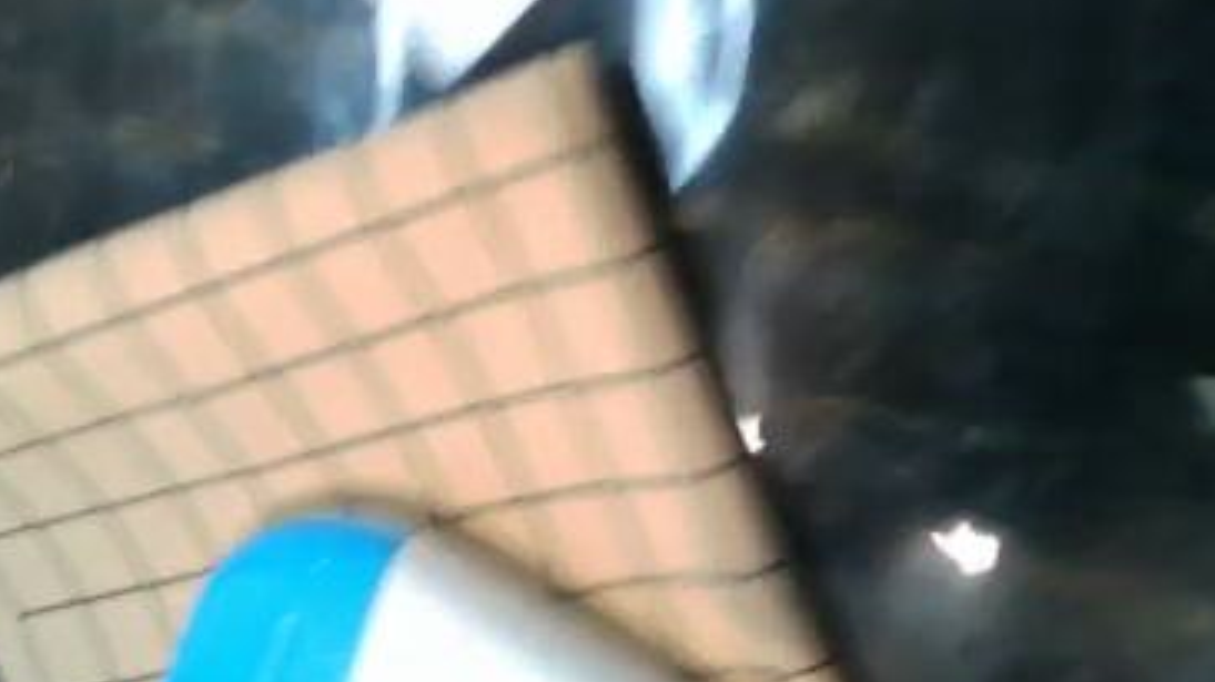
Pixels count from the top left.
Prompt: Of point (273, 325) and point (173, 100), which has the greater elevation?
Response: Point (273, 325).

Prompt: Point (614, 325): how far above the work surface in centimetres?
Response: 1.6 centimetres.

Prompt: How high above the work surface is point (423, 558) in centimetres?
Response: 2.1 centimetres.

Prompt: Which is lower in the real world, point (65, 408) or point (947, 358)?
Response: Point (947, 358).

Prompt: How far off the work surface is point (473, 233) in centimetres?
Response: 2.0 centimetres.

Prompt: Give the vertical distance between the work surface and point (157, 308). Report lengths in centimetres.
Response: 2.7 centimetres.

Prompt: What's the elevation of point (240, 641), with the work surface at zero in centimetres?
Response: 3.2 centimetres.

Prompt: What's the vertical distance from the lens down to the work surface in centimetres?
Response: 29.8 centimetres.

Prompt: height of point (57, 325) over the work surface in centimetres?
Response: 3.0 centimetres.

